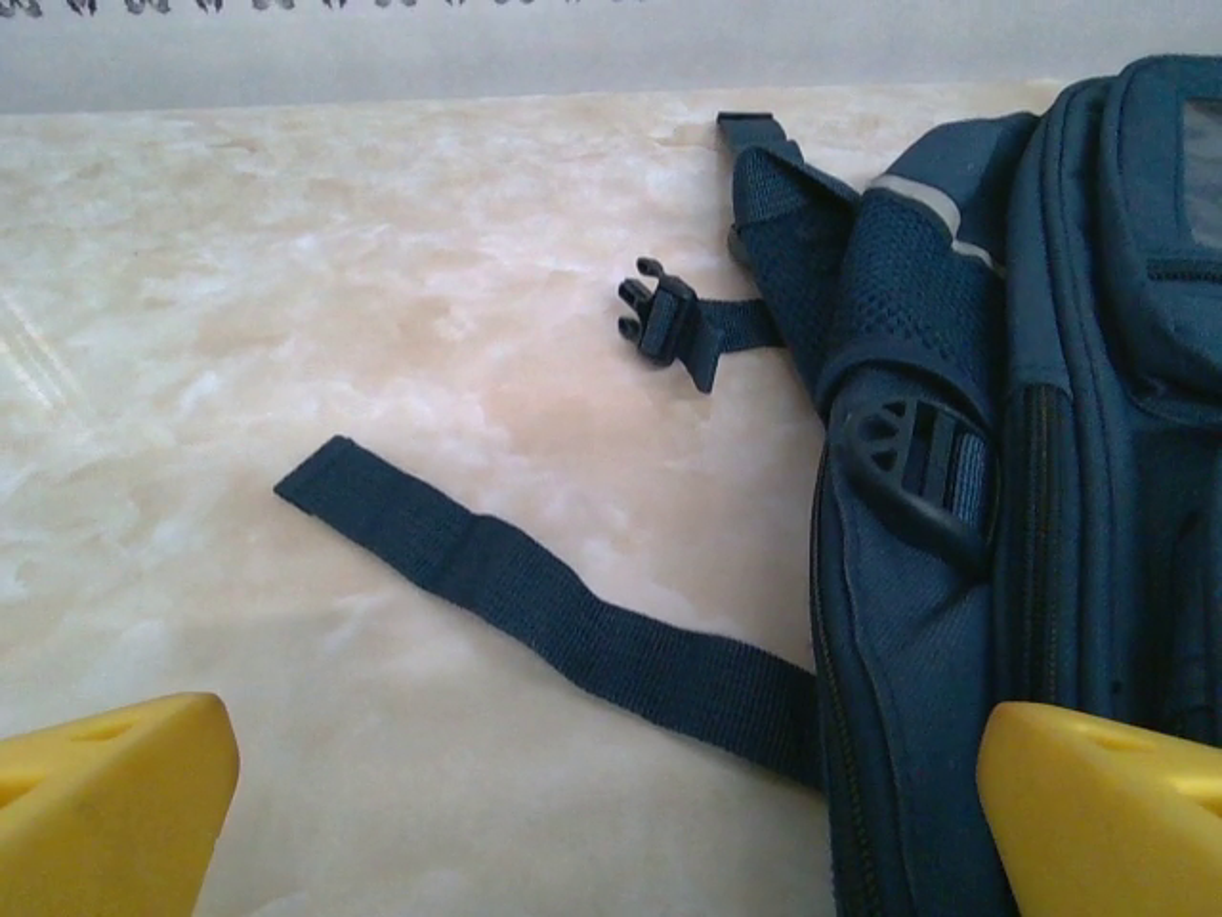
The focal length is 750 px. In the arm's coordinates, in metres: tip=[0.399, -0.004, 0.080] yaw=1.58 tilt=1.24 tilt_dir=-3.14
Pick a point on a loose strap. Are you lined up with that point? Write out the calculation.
Loose strap: pixel (554, 612)
Where the gripper would land if lowered straight down: (592, 891)
Error right in the image: about -0.010 m
Error up in the image: about 0.059 m
Image right, in the arm's axes = (cos(yaw), sin(yaw)) = (cos(1.58), sin(1.58)) = (-0.009, 1.000)
Image up, in the arm's axes = (-sin(yaw), cos(yaw)) = (-1.000, -0.009)
Move = error right * image right + error up * image up = -0.010 * (-0.009, 1.000) + 0.059 * (-1.000, -0.009) = (-0.059, -0.011) m
Goal = tip + move = (0.399, -0.004) + (-0.059, -0.011) = (0.340, -0.015) m
Distance to move = sqrt((-0.059)^2 + (-0.011)^2) = 0.060 m
Lined up (within 0.02 m)? 0.060 >= 0.02, so no
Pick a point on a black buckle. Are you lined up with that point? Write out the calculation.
Black buckle: pixel (659, 316)
Where the gripper would land if lowered straight down: (592, 891)
Error right in the image: about 0.018 m
Error up in the image: about 0.158 m
Image right, in the arm's axes = (cos(yaw), sin(yaw)) = (cos(1.58), sin(1.58)) = (-0.009, 1.000)
Image up, in the arm's axes = (-sin(yaw), cos(yaw)) = (-1.000, -0.009)
Move = error right * image right + error up * image up = 0.018 * (-0.009, 1.000) + 0.158 * (-1.000, -0.009) = (-0.158, 0.017) m
Goal = tip + move = (0.399, -0.004) + (-0.158, 0.017) = (0.241, 0.013) m
Distance to move = sqrt((-0.158)^2 + 0.017^2) = 0.159 m
Lined up (within 0.02 m)? 0.159 >= 0.02, so no
